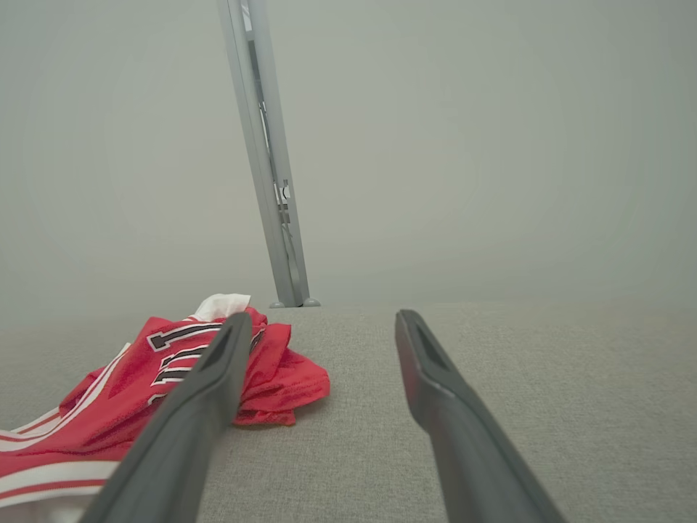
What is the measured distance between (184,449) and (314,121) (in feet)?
2.159

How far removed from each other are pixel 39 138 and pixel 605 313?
1.007 m

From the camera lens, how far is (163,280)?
0.777 metres

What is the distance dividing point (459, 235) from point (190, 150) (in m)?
0.532

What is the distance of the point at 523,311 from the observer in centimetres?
41.6

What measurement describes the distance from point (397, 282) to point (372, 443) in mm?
499

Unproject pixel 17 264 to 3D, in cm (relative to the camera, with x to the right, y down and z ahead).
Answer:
(-80.3, 0.3, 79.5)

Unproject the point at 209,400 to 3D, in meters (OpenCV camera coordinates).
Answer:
(-0.029, 0.029, 0.072)

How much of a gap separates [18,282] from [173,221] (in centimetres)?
48.3

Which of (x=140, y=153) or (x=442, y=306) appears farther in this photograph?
(x=140, y=153)

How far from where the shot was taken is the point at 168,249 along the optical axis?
2.465ft

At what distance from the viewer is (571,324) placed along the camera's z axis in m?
0.381

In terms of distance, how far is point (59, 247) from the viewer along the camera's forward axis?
2.529 ft

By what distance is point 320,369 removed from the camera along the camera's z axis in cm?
28.1

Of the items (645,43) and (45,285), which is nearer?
(645,43)

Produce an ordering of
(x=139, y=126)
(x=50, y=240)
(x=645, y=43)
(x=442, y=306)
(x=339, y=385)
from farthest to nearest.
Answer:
(x=50, y=240) > (x=139, y=126) > (x=645, y=43) > (x=442, y=306) > (x=339, y=385)

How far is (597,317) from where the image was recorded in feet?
1.282

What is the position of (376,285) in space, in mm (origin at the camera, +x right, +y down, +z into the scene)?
(56, 49, 734)

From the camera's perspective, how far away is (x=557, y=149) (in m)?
0.614

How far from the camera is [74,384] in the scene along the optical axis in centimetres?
32.6

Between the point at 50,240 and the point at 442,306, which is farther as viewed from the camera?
the point at 50,240

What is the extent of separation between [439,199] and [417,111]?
0.152 metres

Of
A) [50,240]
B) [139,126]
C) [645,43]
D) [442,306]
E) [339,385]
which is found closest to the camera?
[339,385]
